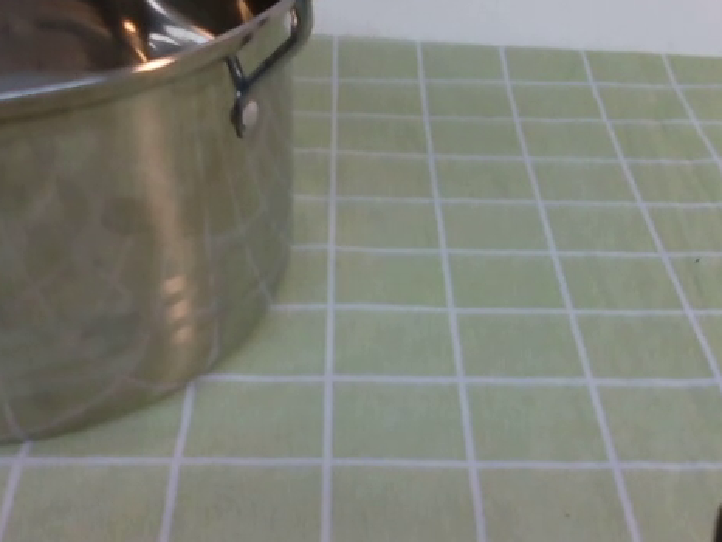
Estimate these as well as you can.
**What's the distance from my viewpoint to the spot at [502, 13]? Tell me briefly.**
Estimated at 0.531 meters.

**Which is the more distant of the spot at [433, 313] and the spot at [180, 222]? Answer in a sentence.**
The more distant is the spot at [433, 313].

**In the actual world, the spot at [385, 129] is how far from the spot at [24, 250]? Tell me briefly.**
Straight line: 0.239 meters.

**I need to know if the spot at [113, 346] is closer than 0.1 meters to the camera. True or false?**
false

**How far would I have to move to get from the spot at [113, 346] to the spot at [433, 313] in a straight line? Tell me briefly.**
Best guess: 0.126 meters.

